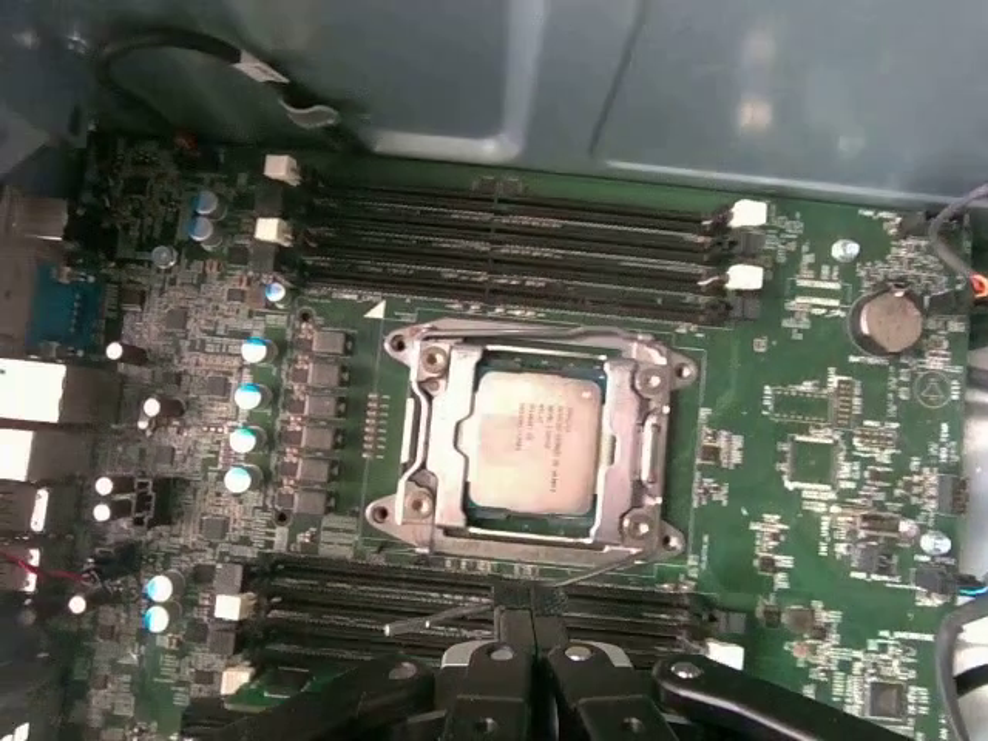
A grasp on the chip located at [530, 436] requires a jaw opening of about 1.7in.
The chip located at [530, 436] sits 7.7in from the camera.
